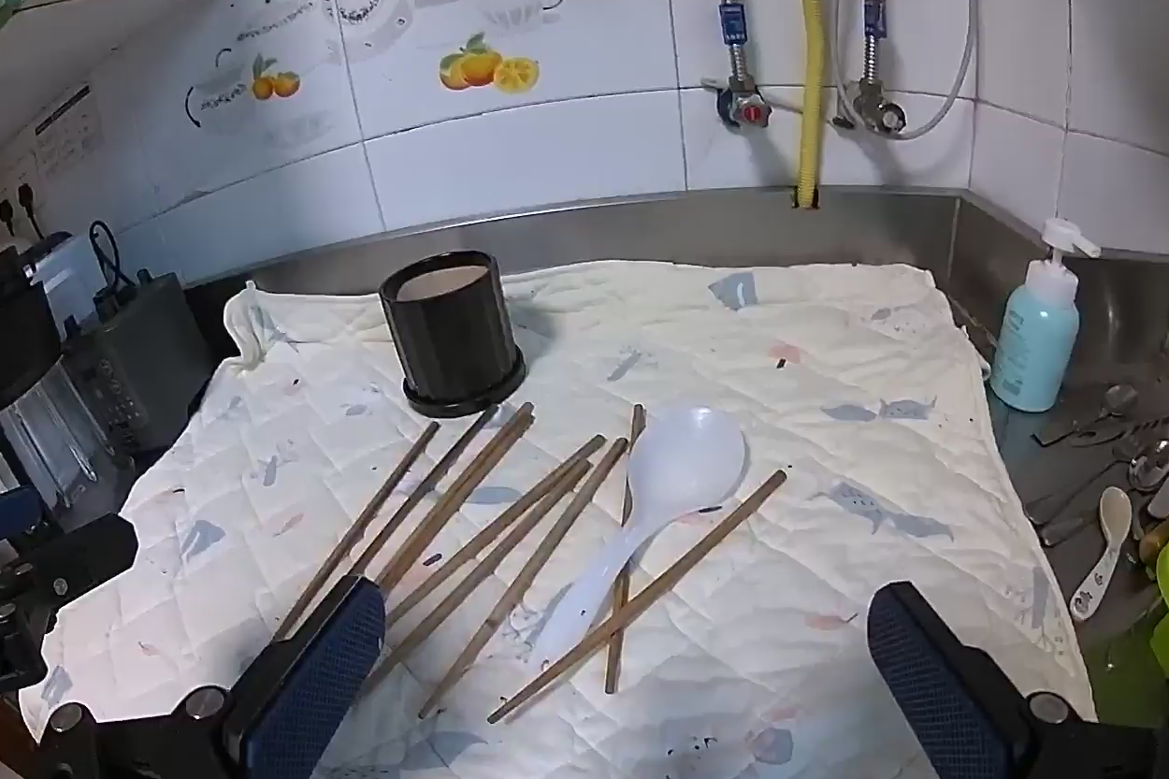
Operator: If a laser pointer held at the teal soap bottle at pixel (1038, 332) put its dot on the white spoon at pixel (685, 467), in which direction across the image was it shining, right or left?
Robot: Left.
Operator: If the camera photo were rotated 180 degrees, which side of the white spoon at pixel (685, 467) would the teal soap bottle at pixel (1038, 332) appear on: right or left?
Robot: Left.
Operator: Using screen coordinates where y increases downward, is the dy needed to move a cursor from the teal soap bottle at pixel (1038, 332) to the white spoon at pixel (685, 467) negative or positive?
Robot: Positive.
